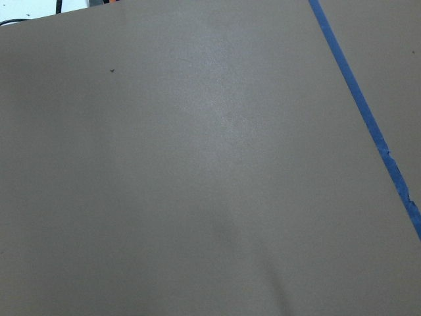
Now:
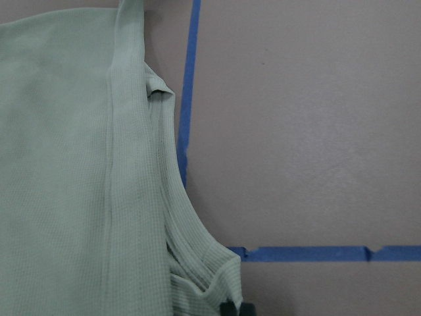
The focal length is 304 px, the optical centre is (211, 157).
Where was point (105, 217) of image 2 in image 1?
out of view
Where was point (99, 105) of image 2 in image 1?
out of view
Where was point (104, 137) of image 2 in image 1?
out of view
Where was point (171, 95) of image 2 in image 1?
out of view
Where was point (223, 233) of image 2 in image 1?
out of view
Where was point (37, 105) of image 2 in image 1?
out of view
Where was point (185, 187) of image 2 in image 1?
out of view
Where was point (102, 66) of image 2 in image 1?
out of view
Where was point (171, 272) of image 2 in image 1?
out of view
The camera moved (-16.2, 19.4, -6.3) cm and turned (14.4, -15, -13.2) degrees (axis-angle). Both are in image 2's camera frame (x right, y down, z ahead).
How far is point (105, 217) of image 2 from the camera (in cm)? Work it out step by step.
Match in image 1: out of view, so can't triangulate
Depth ≈ 21.8 cm
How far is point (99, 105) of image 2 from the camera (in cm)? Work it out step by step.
Match in image 1: out of view, so can't triangulate
Depth ≈ 28.2 cm
